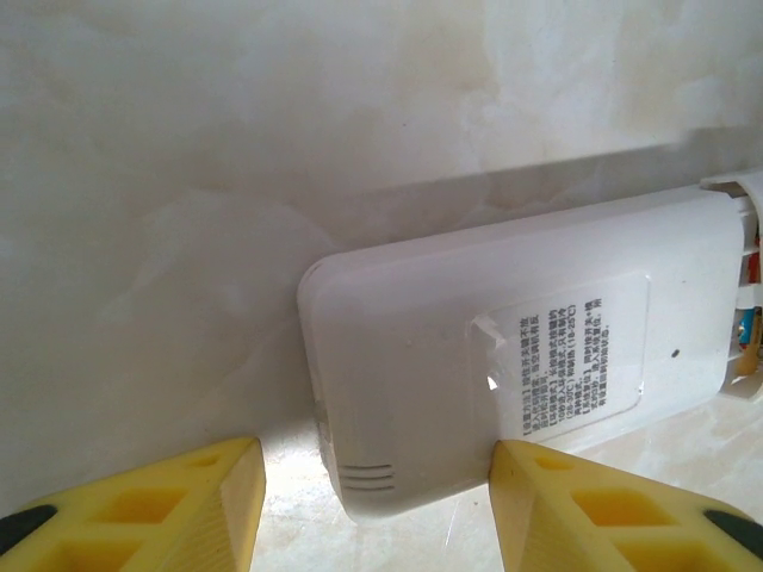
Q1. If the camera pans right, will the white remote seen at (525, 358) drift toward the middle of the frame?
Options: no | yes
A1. yes

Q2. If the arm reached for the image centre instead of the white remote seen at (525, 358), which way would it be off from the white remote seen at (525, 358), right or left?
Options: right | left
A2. left

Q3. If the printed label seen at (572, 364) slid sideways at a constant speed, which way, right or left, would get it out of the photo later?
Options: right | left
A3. left

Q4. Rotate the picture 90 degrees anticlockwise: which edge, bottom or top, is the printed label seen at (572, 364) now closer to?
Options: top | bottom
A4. top

